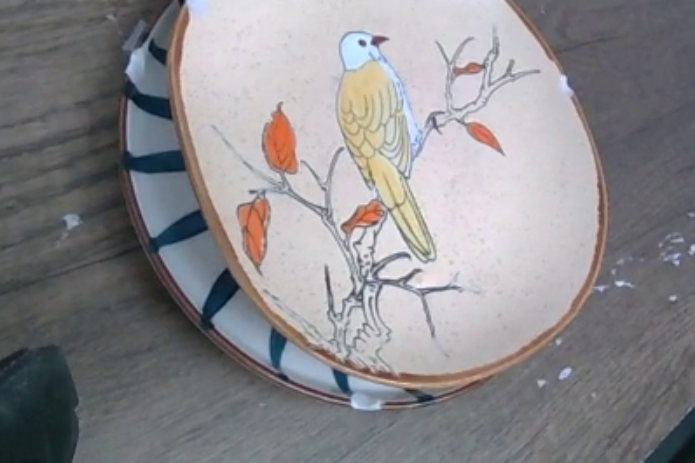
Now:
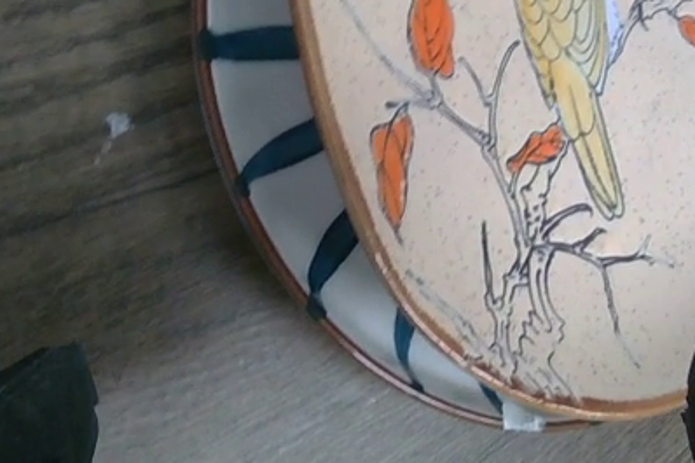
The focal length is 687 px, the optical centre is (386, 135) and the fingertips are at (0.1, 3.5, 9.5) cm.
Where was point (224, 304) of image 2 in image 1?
[148, 337]
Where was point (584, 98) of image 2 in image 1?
[396, 181]
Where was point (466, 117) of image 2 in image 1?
[308, 198]
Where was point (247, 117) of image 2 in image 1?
[157, 208]
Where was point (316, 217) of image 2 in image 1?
[209, 271]
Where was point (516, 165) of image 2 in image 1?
[348, 227]
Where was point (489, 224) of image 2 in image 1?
[330, 267]
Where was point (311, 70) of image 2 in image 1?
[191, 168]
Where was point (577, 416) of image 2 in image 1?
[398, 388]
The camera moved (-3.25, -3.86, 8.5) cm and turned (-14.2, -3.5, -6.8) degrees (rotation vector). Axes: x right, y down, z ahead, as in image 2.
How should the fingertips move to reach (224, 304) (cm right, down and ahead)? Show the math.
Match in image 1: (148, 337)
Lens distortion: small
Corrected for the turn = (148, 337) rotated by (14.2, 3.5, 6.8) degrees = (190, 134)
Disparity in y = 134 - 304 = -170 px
Pixels from centre = 134 - 135 = -1 px
Depth = (focal length * move down - pixels from centre * move ahead) / disparity = (687 * (-3.86) - (-1) * 8.5) / (-170) = (-2651.82 - (-8.5)) / (-170) = -2643.32 / (-170) = 15.5 cm
Right of the camera = (x - centre x) * depth / focal length = (224 - 386) * 15.5 / 687 = -3.7 cm
Down from the camera = (y - centre y) * depth / focal length = (304 - 135) * 15.5 / 687 = 3.8 cm
From the fingertips = (right, down, depth) - fingertips = (-3.7, 3.8, 15.5) - (0.1, 3.5, 9.5) = (-3.8, 0.3, 6.0) cm
Would closing now pinch that exact spot? no
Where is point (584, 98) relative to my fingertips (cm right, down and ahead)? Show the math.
Match in image 1: (396, 181)
Lens distortion: small
Corrected for the turn = (396, 181) rotated by (14.2, 3.5, 6.8) degrees = (443, 13)
Disparity in x = 443 - 584 = -141 px
Pixels from centre = 443 - 386 = 57 px
Depth = (focal length * move right - pixels from centre * move ahead) / disparity = (687 * (-3.25) - 57 * 8.5) / (-141) = (-2232.75 - 484.5) / (-141) = -2717.25 / (-141) = 19.3 cm
Right of the camera = (x - centre x) * depth / focal length = (584 - 386) * 19.3 / 687 = 5.6 cm
Down from the camera = (y - centre y) * depth / focal length = (98 - 135) * 19.3 / 687 = -1.0 cm
From the fingertips = (right, down, depth) - fingertips = (5.6, -1.0, 19.3) - (0.1, 3.5, 9.5) = (5.5, -4.5, 9.8) cm
Would closing now pinch that exact spot? no
